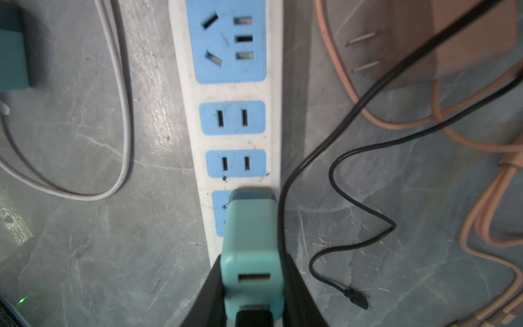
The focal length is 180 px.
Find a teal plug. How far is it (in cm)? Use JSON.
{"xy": [249, 261], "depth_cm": 6.9}
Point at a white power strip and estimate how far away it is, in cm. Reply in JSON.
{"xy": [227, 34], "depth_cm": 7.9}
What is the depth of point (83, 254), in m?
0.18
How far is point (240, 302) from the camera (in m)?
0.06
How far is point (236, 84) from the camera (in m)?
0.09
